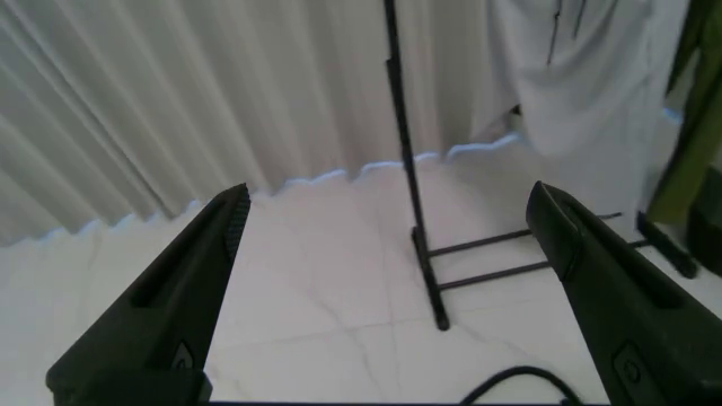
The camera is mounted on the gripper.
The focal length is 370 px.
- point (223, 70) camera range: 136.6 centimetres.
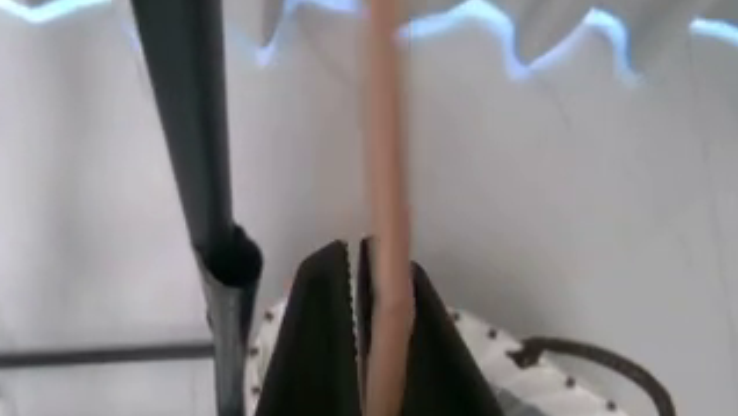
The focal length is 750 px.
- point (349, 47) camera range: 122.1 centimetres.
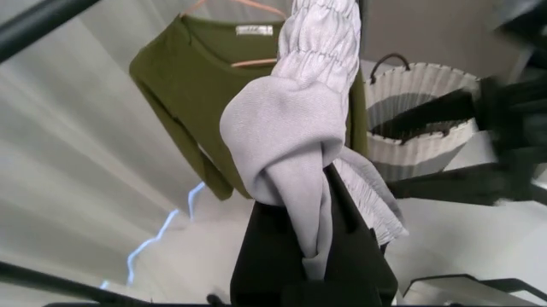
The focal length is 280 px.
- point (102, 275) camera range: 118.7 centimetres.
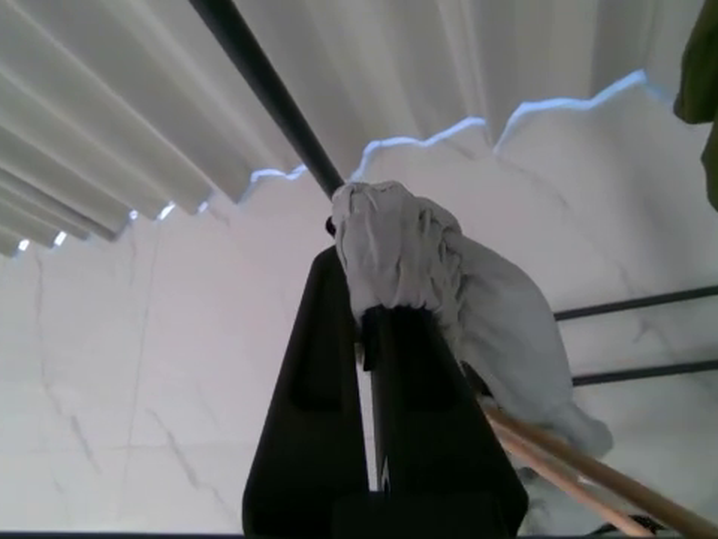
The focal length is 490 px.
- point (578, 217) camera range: 120.0 centimetres.
